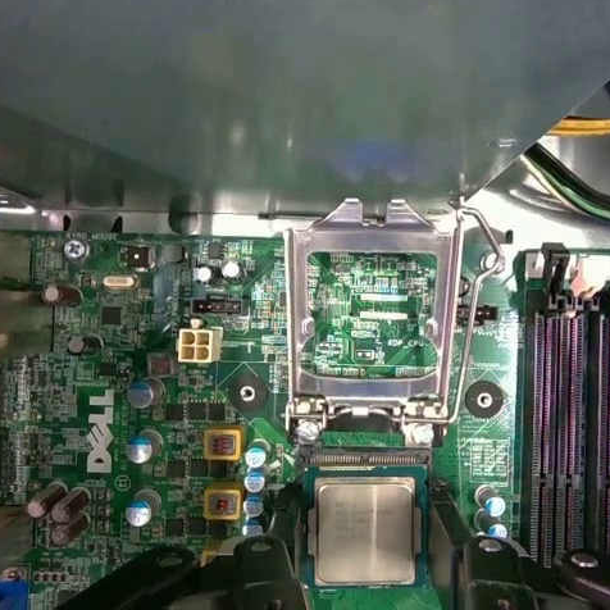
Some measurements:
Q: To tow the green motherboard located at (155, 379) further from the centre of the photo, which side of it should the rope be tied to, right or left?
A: left
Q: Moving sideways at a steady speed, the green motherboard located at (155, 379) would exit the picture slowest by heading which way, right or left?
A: right
